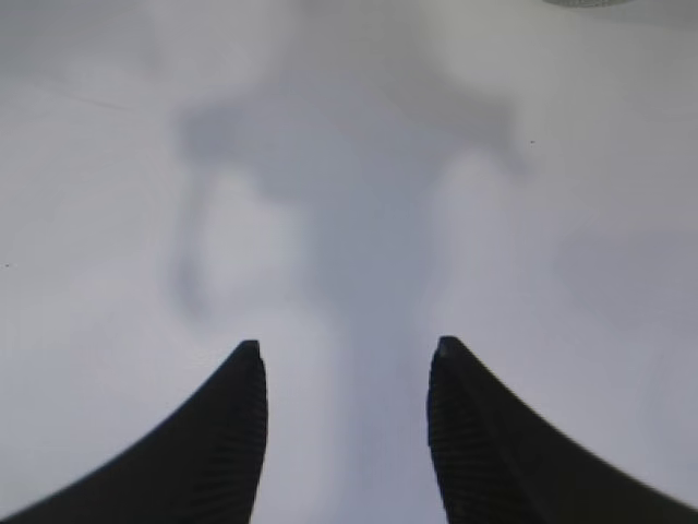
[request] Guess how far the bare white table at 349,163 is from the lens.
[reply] 27.1 cm
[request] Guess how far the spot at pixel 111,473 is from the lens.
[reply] 7.1 cm
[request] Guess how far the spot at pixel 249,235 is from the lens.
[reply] 26.8 cm
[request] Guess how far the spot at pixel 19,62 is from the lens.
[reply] 24.6 cm
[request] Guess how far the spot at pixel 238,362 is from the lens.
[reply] 10.5 cm
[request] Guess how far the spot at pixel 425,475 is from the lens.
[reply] 29.3 cm
